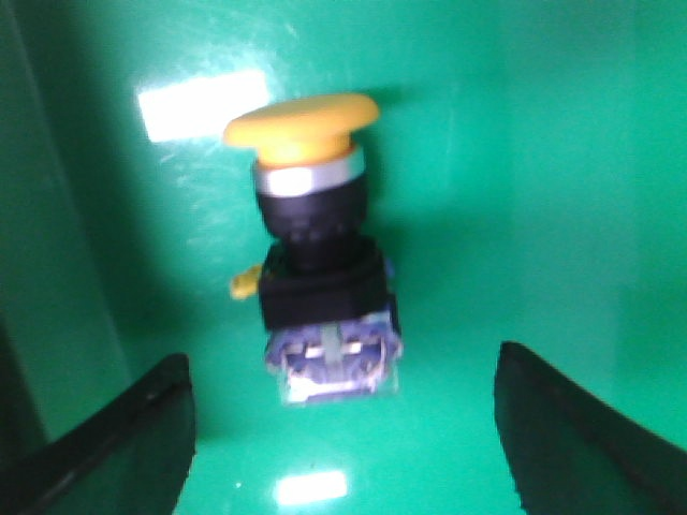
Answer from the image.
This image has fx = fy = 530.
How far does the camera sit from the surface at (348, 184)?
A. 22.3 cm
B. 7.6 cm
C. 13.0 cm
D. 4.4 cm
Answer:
C
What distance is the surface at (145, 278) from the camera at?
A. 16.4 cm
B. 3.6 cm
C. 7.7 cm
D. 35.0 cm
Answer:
A
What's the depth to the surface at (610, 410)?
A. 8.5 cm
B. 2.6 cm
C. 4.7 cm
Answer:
A
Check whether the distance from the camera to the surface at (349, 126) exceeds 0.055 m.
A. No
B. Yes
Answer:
B
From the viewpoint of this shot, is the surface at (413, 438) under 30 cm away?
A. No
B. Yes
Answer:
B
